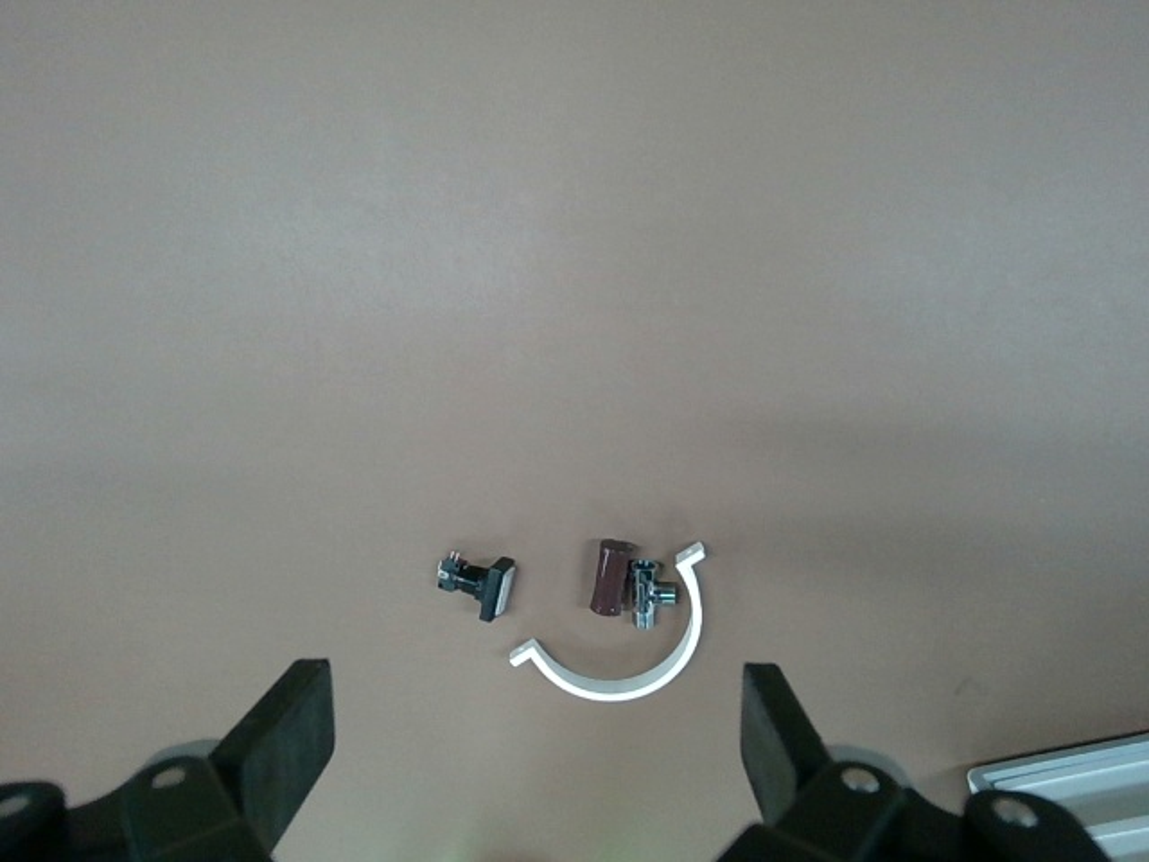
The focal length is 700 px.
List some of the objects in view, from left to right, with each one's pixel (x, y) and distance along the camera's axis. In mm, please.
1. dark brown cylinder: [611, 577]; 595 mm
2. white curved plastic handle: [647, 683]; 616 mm

